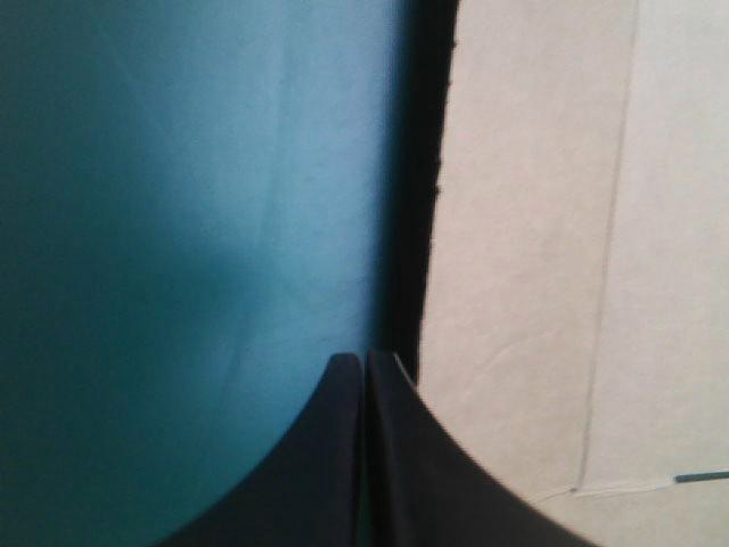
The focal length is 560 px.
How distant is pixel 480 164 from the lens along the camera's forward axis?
21.3 centimetres

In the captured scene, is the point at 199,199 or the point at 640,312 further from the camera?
the point at 640,312

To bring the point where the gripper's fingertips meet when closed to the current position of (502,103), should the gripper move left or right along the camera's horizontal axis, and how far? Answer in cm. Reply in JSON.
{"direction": "right", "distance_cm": 5.2}

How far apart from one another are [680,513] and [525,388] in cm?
13.3

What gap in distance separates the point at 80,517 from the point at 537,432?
0.178m

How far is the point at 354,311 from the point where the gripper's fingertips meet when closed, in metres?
0.083

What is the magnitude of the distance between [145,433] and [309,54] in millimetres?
133

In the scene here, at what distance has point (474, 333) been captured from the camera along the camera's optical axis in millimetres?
225

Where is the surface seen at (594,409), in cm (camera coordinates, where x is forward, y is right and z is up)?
(25.6, 10.6, -7.4)

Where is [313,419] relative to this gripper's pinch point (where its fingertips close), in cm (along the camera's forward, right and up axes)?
(-3.2, -0.9, 0.4)

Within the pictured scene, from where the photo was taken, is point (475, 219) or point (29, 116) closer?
point (29, 116)

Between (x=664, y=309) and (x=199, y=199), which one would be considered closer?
(x=199, y=199)

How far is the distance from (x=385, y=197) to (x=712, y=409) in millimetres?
213

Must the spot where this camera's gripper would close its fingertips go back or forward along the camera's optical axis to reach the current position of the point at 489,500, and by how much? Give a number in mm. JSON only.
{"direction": "back", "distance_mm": 53}

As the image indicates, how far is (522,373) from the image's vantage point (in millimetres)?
237

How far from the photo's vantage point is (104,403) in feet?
0.579

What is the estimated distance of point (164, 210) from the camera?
0.568ft

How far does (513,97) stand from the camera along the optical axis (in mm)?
214

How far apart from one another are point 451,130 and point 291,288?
0.082 metres

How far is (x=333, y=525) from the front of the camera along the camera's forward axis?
0.061m

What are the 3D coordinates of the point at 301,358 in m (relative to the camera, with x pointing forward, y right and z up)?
(0.198, -0.020, -0.040)

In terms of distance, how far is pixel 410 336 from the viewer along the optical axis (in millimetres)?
212

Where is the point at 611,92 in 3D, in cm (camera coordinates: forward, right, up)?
(23.0, 10.2, 6.2)

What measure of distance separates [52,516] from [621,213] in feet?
0.782

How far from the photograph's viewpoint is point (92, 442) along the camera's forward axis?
6.98 inches
